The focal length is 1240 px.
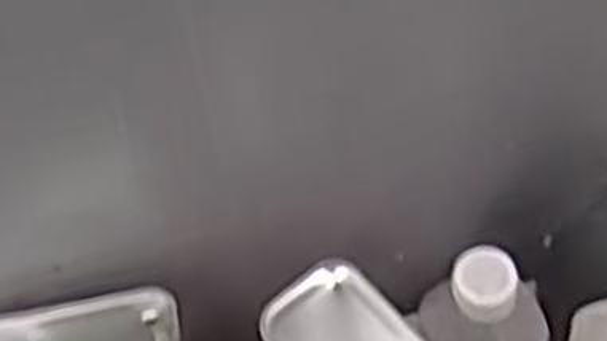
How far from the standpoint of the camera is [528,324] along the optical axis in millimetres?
656

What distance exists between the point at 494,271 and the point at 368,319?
0.265ft

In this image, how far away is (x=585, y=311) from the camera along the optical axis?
0.673 meters

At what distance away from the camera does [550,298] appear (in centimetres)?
71.0

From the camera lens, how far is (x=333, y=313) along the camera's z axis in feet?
2.174

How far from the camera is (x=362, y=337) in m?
0.654

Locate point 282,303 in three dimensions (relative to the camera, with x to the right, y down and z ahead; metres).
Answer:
(-0.011, 0.070, 0.662)

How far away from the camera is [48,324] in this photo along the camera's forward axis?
0.676m

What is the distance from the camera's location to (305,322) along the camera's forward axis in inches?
25.99

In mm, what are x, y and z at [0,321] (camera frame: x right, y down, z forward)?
(-158, 79, 673)

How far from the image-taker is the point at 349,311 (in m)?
0.663

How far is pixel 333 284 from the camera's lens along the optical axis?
26.39 inches

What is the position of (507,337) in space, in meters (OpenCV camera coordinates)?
(0.107, 0.088, 0.648)
